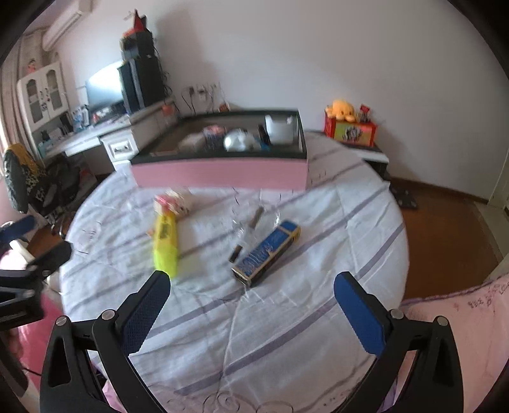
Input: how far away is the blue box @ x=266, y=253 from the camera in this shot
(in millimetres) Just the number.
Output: 176
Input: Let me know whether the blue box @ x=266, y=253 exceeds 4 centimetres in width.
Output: No.
